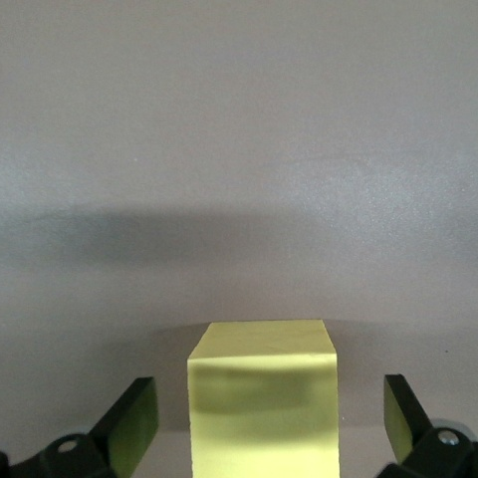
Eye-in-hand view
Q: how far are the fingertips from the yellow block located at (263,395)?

1.5 centimetres

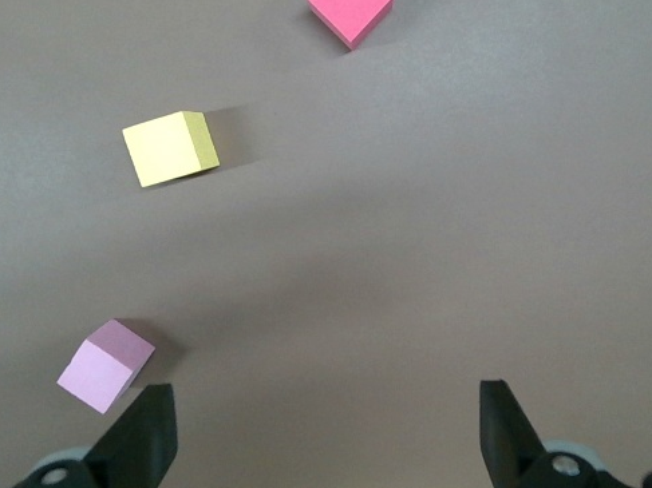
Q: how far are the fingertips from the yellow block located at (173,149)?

39.4 centimetres

